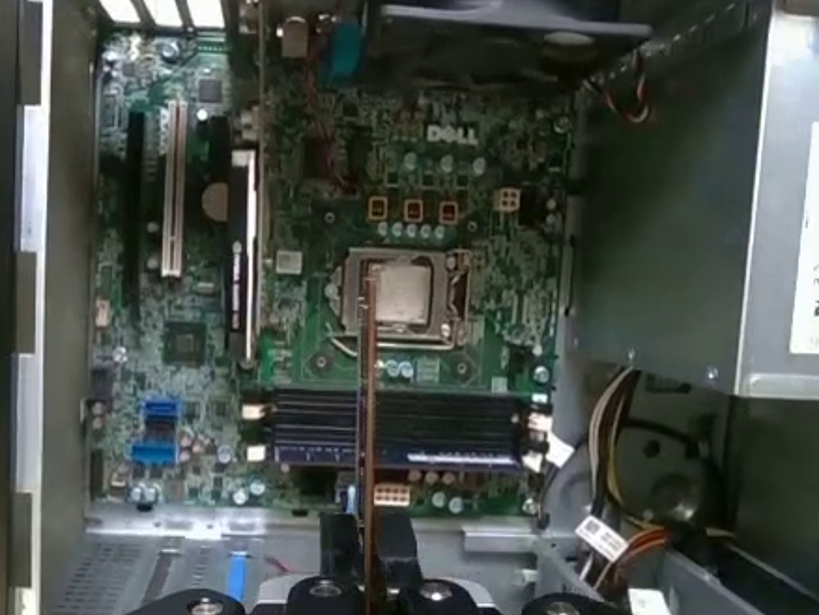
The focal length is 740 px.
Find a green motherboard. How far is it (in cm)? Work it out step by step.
Position in the image: (431, 187)
Edge pixels: (94, 268), (557, 285)
Size in the image = √((557 − 94)² + (285 − 268)²) = 463 px
Real size ≈ 24.3 cm
Distance = focal length × real size / size in the image = 740 × 24.3 / 463 = 38.8 cm
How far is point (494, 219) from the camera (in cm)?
38.8
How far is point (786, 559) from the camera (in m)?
0.349
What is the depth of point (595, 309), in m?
0.369
